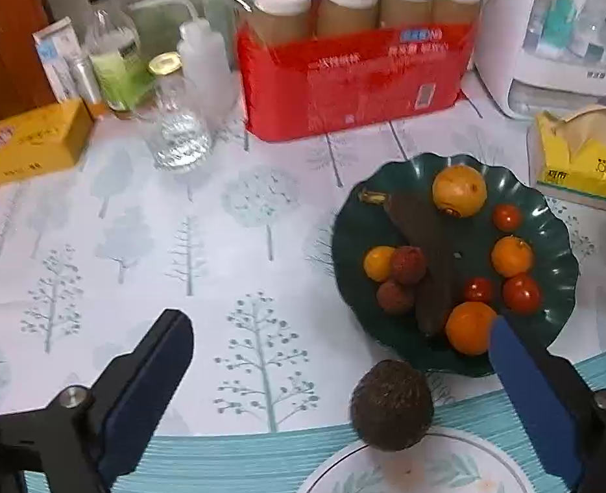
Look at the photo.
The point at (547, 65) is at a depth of thirty-eight centimetres.
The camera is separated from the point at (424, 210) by thirty-six centimetres.
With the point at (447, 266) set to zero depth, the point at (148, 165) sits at fourteen centimetres.
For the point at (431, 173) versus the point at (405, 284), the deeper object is the point at (431, 173).
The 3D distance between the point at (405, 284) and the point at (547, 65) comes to thirty-three centimetres.
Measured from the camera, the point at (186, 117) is forty-four centimetres away.
